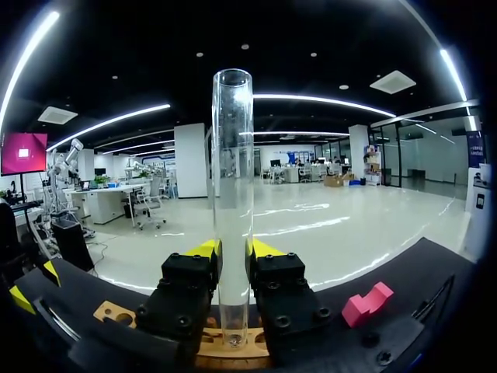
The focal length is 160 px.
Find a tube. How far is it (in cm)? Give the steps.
Location: (231, 92)
Edges: (213, 208), (252, 208)
Size in the image = 252 − 213 = 39 px
Actual size ≈ 2.1 cm
Distance from the camera = focal length × actual size / size in the image = 160 × 2.1 / 39 = 8.6 cm
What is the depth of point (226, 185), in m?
0.086
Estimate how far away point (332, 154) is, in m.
5.374
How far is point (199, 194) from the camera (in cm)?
487.8
